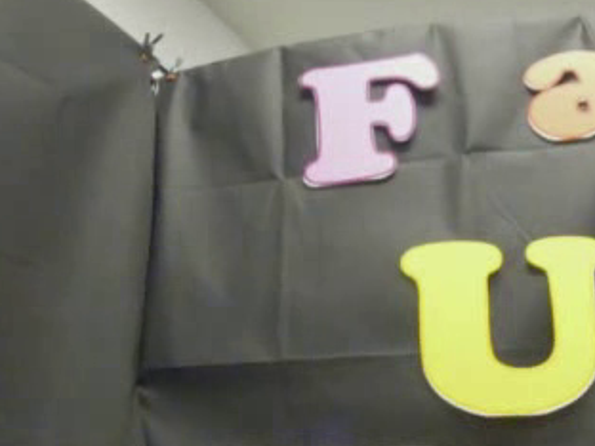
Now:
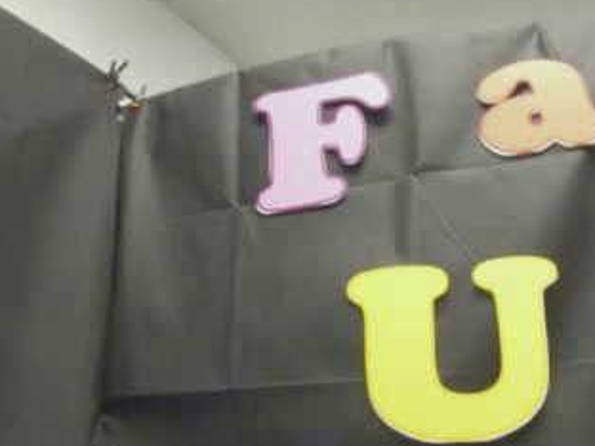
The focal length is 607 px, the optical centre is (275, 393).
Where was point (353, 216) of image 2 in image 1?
[403, 192]
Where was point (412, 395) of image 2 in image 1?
[467, 368]
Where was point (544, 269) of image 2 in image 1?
[594, 250]
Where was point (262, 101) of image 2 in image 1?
[308, 77]
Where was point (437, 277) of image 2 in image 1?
[491, 253]
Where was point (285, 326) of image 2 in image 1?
[334, 298]
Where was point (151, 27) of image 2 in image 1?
[174, 7]
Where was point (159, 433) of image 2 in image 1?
[199, 406]
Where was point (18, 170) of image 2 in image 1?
[59, 133]
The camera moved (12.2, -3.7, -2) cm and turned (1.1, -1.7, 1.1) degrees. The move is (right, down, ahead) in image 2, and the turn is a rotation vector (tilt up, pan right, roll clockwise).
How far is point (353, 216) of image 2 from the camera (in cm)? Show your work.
Same point in image 1: (403, 192)
Lens distortion: too large to triangulate
Depth ~ 110.1 cm
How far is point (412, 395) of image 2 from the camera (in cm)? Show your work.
Same point in image 1: (467, 368)
Lens distortion: too large to triangulate
Depth ~ 98.0 cm
